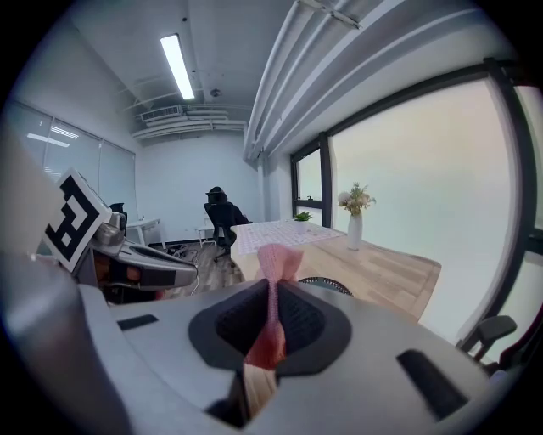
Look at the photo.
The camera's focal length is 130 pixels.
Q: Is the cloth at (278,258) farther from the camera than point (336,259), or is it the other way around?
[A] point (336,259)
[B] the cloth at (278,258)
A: [A] point (336,259)
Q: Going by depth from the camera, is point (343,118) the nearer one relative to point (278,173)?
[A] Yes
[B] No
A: [A] Yes
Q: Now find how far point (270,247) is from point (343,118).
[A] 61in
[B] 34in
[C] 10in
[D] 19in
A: [A] 61in
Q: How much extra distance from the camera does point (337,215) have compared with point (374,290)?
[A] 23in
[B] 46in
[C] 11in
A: [B] 46in
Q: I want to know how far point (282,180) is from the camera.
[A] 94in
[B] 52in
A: [A] 94in
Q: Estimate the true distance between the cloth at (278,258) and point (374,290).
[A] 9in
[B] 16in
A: [B] 16in
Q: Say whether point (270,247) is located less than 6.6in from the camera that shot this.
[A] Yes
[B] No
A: [A] Yes
